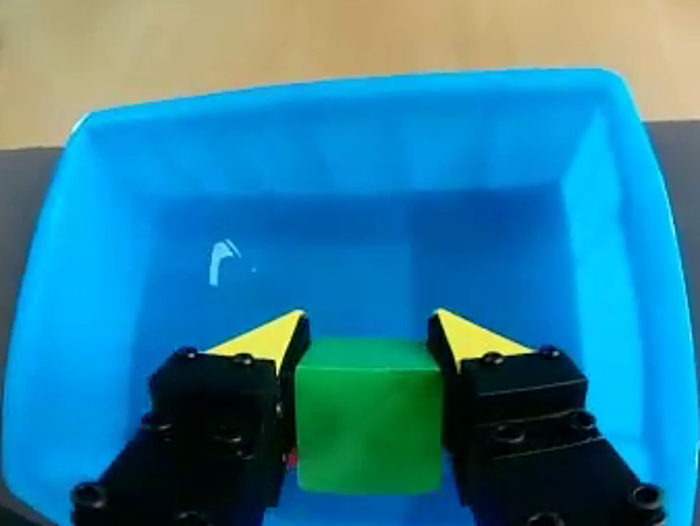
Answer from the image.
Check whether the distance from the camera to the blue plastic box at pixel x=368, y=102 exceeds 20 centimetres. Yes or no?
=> no
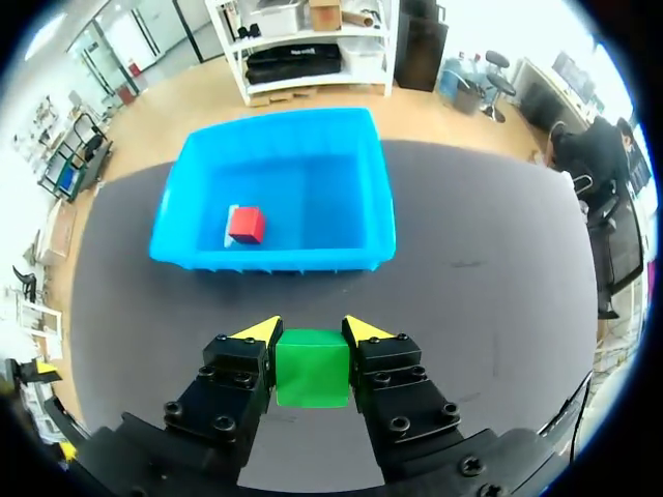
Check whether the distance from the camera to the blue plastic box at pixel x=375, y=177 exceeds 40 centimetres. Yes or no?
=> no
